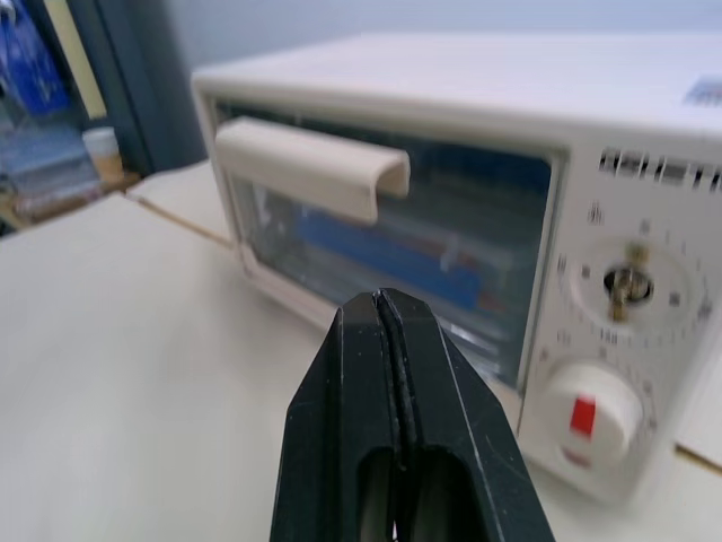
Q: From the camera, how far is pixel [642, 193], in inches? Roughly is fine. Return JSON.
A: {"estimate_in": 5}
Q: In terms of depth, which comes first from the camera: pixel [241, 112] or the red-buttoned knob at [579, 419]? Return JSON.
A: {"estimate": "red-buttoned knob at [579, 419]"}
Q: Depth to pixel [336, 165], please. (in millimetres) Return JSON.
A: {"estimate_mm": 203}
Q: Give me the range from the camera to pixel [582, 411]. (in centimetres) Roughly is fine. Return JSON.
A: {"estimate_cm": 18}
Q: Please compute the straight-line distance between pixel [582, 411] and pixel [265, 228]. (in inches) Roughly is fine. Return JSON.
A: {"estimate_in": 10}
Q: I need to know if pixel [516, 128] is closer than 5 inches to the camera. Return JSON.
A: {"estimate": false}
